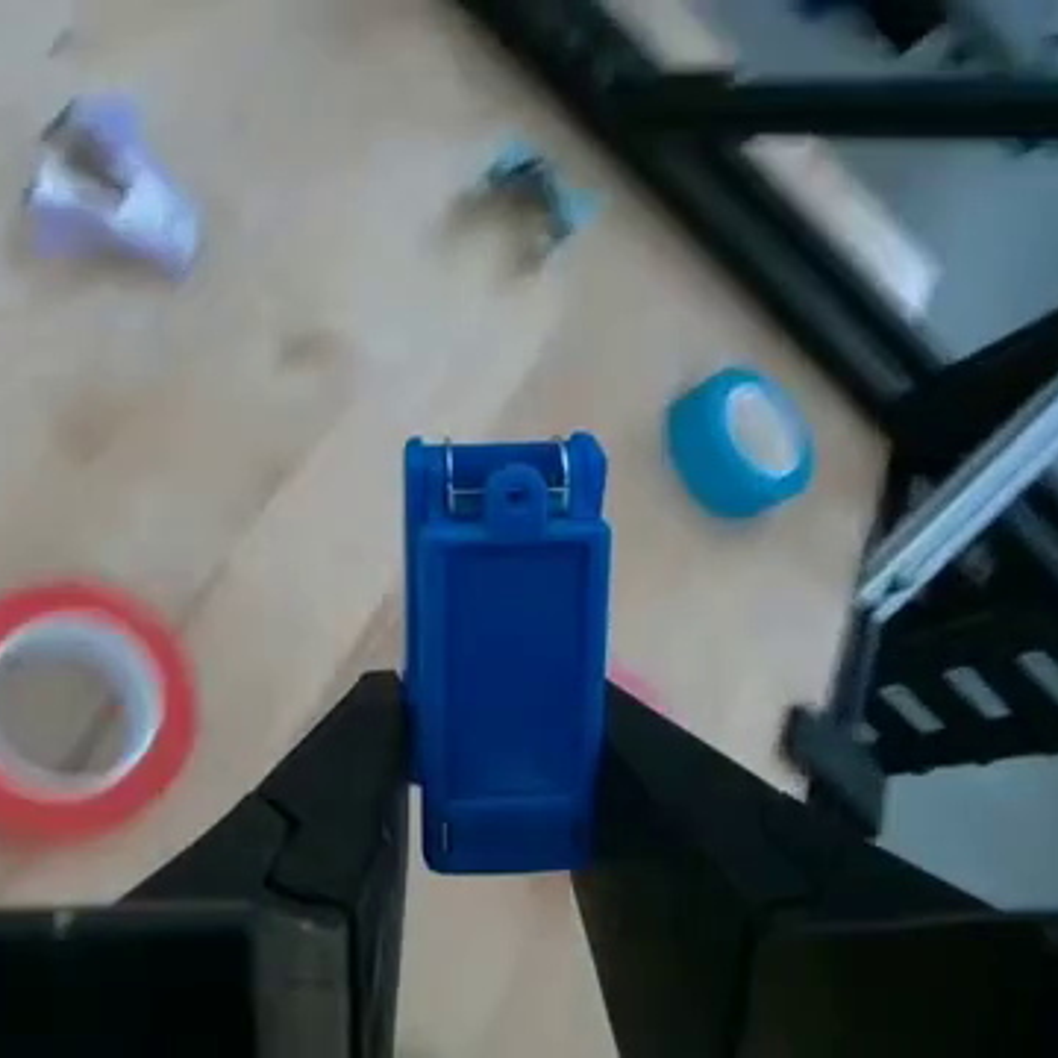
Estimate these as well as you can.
Question: Measured horizontally, which is nearer the right border of the photo: the small blue stapler remover near 509,533 or the red tape roll near 77,621?
Answer: the small blue stapler remover

Question: With a barrier placed midway between the red tape roll near 77,621 and the small blue stapler remover near 509,533, which side of it in the image, right or left, would the arm reach to grab the small blue stapler remover near 509,533?
Answer: right

Question: If the red tape roll near 77,621 and the small blue stapler remover near 509,533 were towed in a line straight toward the camera, would the small blue stapler remover near 509,533 be in front?
Answer: yes

